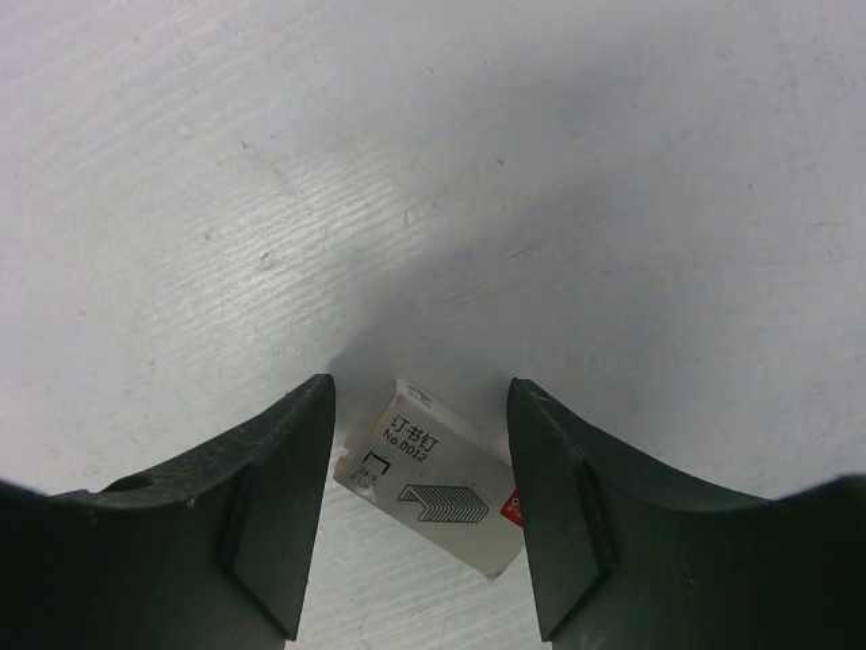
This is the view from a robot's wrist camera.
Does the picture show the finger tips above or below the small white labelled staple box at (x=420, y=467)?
The finger tips appear above the small white labelled staple box at (x=420, y=467) in the picture.
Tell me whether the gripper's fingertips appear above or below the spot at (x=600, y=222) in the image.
The gripper's fingertips appear below the spot at (x=600, y=222) in the image.
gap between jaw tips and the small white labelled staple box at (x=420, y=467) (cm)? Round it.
My estimate: 2 centimeters.
